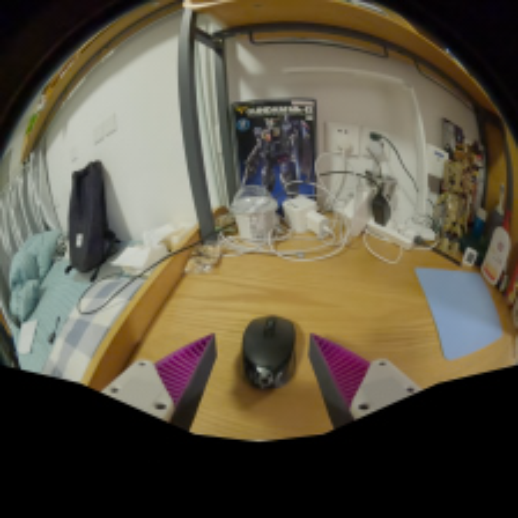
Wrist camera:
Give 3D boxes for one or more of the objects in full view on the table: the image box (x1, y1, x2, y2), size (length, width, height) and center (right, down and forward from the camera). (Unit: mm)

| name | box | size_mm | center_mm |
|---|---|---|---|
| black computer mouse | [243, 314, 296, 388] | [87, 56, 38] | [11, 105, 210] |

